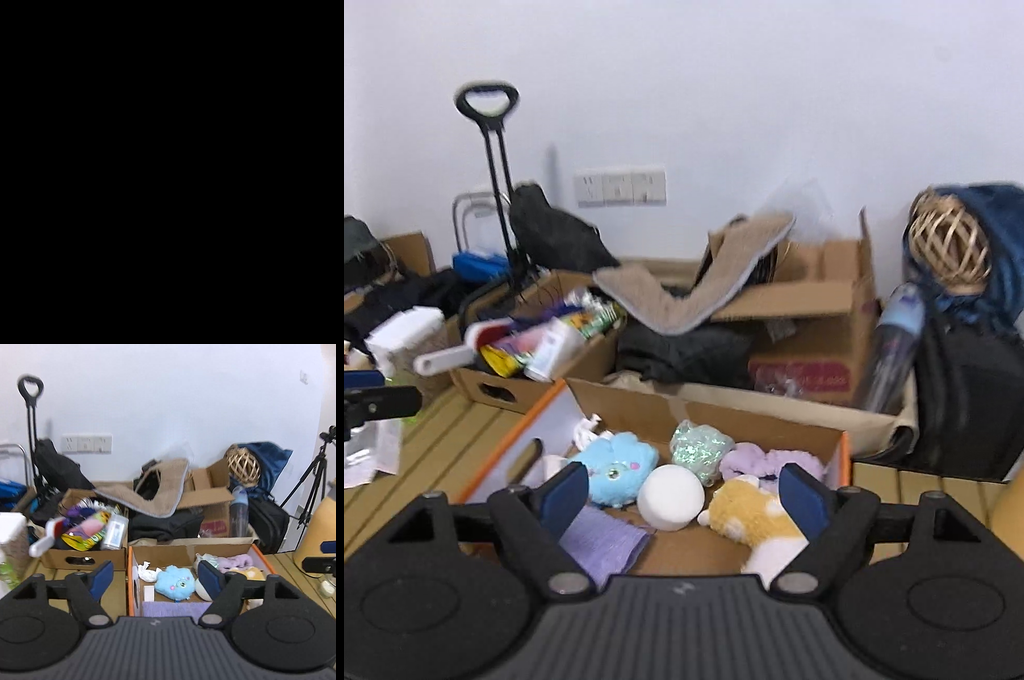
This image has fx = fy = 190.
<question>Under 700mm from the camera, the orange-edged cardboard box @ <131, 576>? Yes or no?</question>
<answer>yes</answer>
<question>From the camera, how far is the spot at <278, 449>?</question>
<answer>It's 832mm away.</answer>
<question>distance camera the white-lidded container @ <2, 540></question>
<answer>282mm.</answer>
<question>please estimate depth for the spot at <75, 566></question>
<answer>Its depth is about 404mm.</answer>
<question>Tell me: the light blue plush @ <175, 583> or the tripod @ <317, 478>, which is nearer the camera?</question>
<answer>It looks like the light blue plush is nearer.</answer>
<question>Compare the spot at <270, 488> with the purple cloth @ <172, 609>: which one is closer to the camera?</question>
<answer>the purple cloth @ <172, 609></answer>
